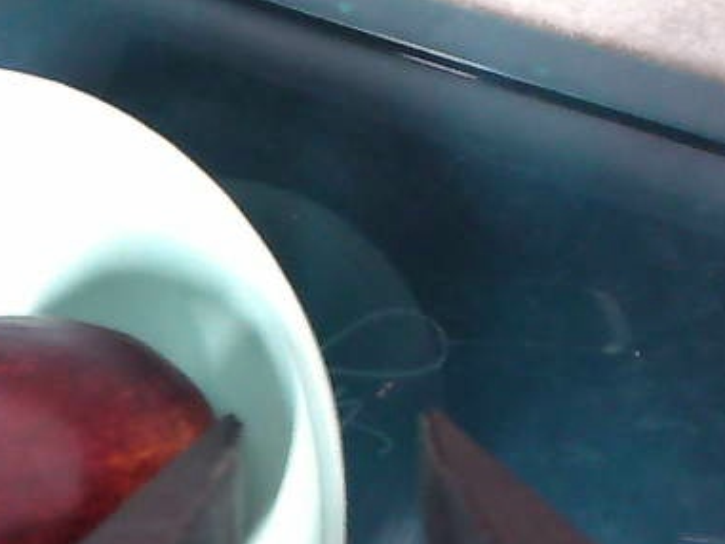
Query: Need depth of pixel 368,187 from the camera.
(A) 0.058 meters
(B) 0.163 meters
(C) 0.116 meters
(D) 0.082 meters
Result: B
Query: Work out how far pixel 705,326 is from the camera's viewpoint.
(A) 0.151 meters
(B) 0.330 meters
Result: A
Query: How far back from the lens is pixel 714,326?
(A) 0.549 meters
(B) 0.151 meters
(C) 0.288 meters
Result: B
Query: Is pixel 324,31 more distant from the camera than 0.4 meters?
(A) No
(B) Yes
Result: A
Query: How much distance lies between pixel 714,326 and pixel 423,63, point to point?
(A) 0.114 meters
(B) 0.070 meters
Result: B
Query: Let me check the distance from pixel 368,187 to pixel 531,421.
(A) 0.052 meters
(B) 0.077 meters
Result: A
